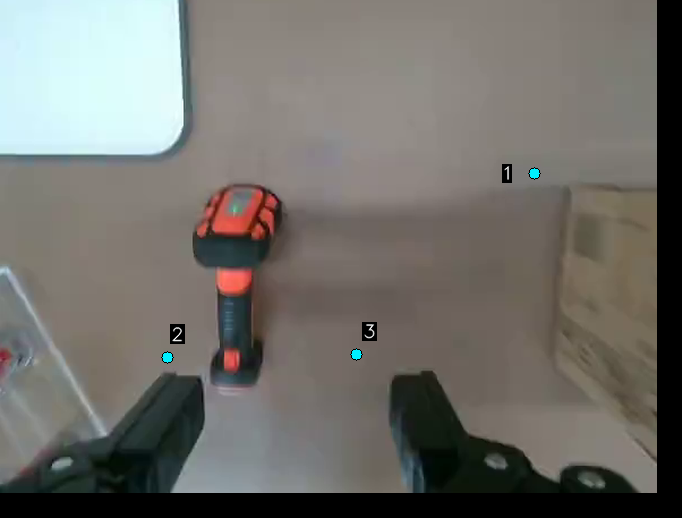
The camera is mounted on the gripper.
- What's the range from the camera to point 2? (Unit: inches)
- approximately 19.6 inches
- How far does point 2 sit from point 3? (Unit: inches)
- approximately 8.5 inches
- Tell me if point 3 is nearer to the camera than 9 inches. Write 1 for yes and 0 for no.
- 0
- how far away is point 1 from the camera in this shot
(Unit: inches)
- approximately 17.8 inches
